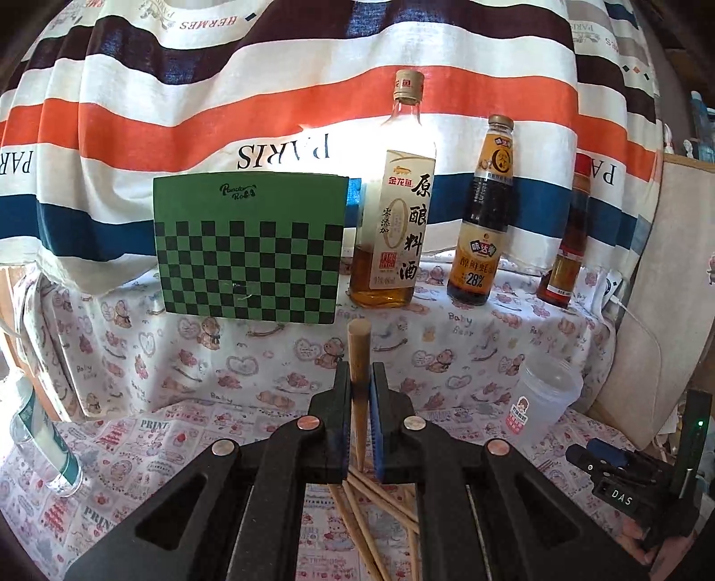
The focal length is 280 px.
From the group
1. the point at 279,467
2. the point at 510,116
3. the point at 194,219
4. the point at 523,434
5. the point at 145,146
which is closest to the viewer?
the point at 279,467

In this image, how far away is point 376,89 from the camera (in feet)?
0.79

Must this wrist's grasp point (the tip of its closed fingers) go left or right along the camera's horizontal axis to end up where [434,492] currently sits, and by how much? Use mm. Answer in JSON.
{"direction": "right", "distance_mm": 20}

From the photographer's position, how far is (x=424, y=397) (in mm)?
340

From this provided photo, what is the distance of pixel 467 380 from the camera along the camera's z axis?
333mm

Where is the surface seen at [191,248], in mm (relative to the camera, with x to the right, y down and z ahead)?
(-144, -43, 207)

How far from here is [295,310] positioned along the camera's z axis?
245 millimetres

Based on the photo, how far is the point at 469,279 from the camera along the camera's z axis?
0.32m

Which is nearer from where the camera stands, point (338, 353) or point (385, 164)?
point (385, 164)

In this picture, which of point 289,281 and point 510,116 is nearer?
point 289,281

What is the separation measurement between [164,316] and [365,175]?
0.860 ft

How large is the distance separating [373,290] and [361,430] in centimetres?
17.0

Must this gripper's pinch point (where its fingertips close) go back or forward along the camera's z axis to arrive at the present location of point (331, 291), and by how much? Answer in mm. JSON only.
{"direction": "forward", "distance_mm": 110}

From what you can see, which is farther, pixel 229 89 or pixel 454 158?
pixel 454 158

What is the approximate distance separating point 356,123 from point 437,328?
9.76 inches

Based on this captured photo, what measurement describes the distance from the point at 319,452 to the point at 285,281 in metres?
0.18

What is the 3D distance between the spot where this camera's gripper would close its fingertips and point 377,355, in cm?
17.1

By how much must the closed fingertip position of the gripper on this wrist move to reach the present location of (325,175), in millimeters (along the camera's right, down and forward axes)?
(-24, -129, 66)

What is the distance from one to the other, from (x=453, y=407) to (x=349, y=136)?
0.38 m

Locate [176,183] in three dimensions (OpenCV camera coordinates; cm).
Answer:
(-15.1, -9.7, 18.0)

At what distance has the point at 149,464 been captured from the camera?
200 mm

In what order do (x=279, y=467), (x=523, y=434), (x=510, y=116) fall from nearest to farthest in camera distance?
(x=279, y=467)
(x=510, y=116)
(x=523, y=434)

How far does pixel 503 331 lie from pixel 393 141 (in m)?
0.26

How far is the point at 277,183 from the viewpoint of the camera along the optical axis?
0.19 meters

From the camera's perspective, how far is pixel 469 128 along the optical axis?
0.27m

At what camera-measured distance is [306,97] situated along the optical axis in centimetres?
26.3

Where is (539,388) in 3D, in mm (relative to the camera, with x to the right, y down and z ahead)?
(216, 105, 258)
